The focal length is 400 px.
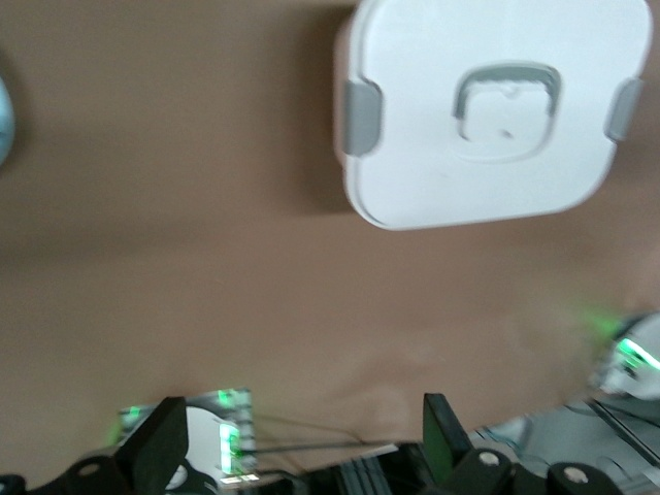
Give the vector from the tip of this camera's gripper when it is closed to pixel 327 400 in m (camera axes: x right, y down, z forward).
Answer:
(-0.001, 0.219, 0.590)

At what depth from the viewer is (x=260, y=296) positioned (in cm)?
60.5

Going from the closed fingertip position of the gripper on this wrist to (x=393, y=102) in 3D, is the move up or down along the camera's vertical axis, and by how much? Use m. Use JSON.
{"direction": "up", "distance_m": 0.202}

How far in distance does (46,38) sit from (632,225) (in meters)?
0.961

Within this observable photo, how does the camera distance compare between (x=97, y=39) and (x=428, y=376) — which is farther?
(x=428, y=376)

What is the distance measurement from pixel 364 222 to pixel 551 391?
72.3 cm

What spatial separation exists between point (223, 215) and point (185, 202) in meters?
0.050

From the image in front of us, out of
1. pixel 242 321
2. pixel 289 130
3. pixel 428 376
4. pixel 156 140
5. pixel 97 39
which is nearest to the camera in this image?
pixel 97 39

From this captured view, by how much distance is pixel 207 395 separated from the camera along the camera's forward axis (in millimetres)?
666

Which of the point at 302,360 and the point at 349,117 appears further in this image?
the point at 302,360

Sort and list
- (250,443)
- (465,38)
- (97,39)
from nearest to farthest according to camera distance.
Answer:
(465,38)
(97,39)
(250,443)

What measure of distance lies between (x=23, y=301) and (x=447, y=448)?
22.85 inches

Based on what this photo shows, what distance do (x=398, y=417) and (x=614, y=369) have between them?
0.575m

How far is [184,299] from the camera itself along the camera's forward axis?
0.571 m

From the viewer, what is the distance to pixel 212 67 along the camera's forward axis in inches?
17.65

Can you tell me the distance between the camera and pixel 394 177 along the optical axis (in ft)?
1.347

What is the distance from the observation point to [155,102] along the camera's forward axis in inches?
17.63

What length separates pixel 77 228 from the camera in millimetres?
486

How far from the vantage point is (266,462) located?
2.583 ft

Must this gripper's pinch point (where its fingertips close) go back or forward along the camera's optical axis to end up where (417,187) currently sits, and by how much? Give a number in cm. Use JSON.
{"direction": "forward", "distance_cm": 25.9}

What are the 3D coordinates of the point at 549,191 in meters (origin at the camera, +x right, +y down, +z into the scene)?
(0.259, -0.073, 0.477)

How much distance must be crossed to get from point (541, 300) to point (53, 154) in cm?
84.0

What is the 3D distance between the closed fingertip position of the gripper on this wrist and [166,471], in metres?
0.057

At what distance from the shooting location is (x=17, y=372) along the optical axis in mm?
549

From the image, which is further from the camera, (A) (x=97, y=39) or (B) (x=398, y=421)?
(B) (x=398, y=421)

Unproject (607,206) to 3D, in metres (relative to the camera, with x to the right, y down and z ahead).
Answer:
(0.505, -0.083, 0.729)

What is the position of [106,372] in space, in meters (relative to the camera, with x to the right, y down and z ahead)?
(-0.337, 0.180, 0.590)
